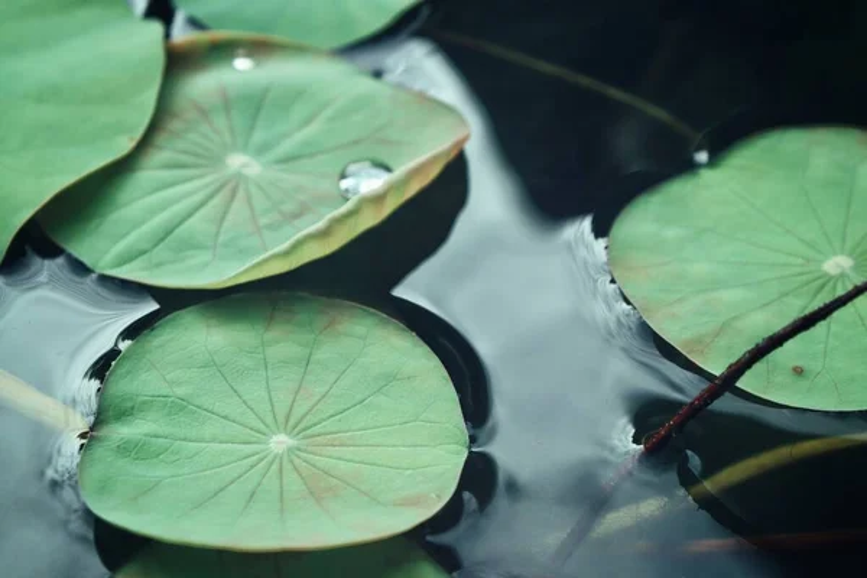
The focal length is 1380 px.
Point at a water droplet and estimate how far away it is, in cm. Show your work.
Pixel: (363, 178)
Edges: (340, 187), (389, 168)
Span in the image = √((389 - 340)² + (187 - 168)²) = 53 px
Physical span ≈ 1.4 cm
Distance = focal length · physical span / span in the image = 1380 · 1.4 / 53 = 36.5 cm
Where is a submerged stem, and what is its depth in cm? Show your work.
Pixel: (572, 80)
Edges: (437, 31), (700, 135)
Span in the image = √((700 - 437)² + (135 - 31)²) = 283 px
Physical span ≈ 8.7 cm
Distance = focal length · physical span / span in the image = 1380 · 8.7 / 283 = 42.4 cm
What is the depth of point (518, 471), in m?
0.339
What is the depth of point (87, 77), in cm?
38.2
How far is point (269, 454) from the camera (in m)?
0.323
